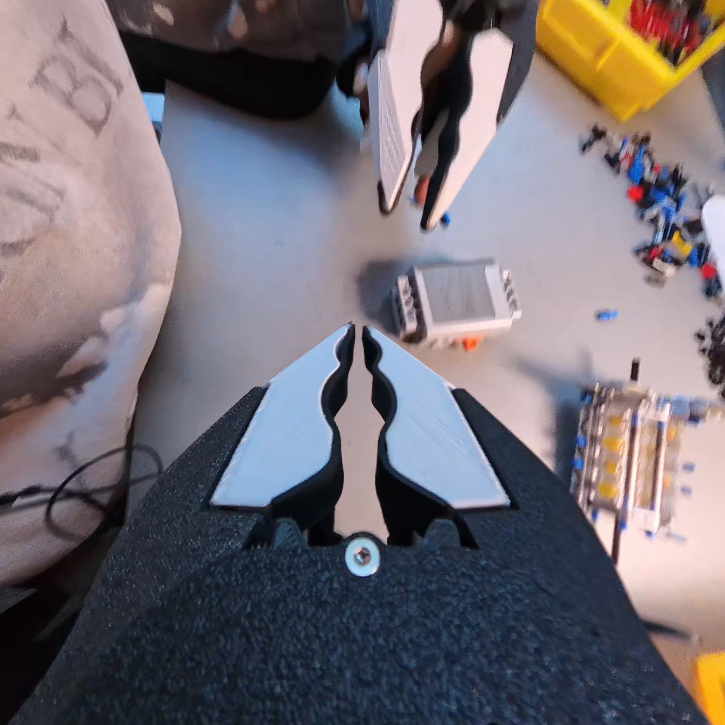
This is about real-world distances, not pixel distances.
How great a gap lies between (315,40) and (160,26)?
0.114 metres

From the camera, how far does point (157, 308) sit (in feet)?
0.613

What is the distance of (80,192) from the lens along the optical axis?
0.152 meters

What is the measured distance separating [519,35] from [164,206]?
22.4cm

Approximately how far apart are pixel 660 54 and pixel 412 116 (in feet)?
1.437

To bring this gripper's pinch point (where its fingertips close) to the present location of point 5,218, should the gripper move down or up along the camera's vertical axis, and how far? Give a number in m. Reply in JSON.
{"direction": "up", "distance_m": 0.044}

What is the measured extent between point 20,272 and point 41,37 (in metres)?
0.105

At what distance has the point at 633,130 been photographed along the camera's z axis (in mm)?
323

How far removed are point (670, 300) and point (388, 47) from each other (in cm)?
32.0

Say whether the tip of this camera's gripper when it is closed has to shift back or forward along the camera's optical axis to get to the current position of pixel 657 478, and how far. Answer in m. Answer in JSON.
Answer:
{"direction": "forward", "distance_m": 0.049}

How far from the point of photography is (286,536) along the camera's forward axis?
0.189ft

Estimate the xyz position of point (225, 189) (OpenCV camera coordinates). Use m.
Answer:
(-0.106, -0.134, 0.236)

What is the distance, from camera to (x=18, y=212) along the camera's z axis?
129mm

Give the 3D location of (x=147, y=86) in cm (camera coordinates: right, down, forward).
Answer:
(-18.2, -23.4, 25.8)

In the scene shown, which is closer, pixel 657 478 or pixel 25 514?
pixel 25 514

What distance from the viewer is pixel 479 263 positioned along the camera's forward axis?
22.1cm

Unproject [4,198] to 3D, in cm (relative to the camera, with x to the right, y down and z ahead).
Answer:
(-14.6, -6.7, 12.4)

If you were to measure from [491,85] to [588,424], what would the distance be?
0.222 meters

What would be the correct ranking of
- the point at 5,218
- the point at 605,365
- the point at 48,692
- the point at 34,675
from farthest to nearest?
the point at 605,365 > the point at 34,675 > the point at 5,218 > the point at 48,692

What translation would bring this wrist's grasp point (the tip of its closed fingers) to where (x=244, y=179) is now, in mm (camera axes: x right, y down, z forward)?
(-93, -131, 88)

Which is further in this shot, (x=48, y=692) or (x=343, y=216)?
(x=343, y=216)

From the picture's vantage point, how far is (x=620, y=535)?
21.2cm

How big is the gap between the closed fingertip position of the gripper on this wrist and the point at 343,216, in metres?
0.142

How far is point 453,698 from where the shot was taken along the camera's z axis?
0.038m

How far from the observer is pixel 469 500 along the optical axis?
0.065 meters

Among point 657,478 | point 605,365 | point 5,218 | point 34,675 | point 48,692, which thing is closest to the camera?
point 48,692

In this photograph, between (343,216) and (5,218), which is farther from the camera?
(343,216)
